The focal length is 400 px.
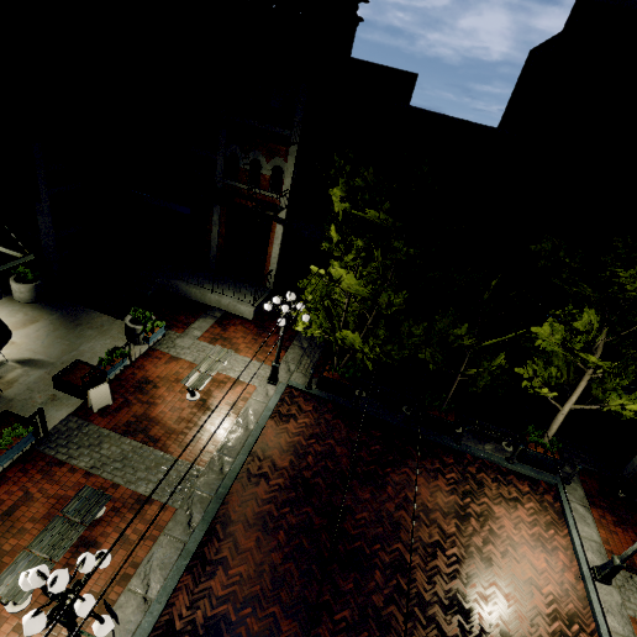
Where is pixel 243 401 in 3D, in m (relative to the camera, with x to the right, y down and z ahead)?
(-2.49, 2.76, 13.04)

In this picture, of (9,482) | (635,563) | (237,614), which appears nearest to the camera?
(237,614)

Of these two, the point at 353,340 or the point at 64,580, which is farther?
the point at 353,340

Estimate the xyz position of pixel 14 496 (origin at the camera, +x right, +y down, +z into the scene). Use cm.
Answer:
(-704, 411, 894)

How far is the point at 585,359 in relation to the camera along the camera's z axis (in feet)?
33.8

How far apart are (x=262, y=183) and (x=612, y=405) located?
1464 cm

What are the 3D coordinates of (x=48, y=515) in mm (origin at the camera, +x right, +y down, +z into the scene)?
(-6125, 4461, 8778)

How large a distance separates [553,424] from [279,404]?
906 cm

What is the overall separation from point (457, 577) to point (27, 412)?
1226 cm

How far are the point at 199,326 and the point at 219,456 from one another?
640 centimetres

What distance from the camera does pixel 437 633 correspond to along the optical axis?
8.60 meters

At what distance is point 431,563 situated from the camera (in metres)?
9.92

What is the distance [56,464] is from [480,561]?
1124cm

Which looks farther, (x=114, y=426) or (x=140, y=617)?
(x=114, y=426)

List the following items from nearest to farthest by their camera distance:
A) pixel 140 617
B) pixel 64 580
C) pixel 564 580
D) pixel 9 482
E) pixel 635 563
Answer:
pixel 64 580
pixel 140 617
pixel 9 482
pixel 564 580
pixel 635 563

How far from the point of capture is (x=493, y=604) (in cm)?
941

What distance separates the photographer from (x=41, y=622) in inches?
182

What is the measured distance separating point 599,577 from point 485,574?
3.15 metres

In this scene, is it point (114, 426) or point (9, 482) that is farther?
point (114, 426)

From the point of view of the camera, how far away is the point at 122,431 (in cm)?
1105

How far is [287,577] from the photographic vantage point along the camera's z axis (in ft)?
29.2

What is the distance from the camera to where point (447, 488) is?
12.0m

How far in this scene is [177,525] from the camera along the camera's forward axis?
919 centimetres
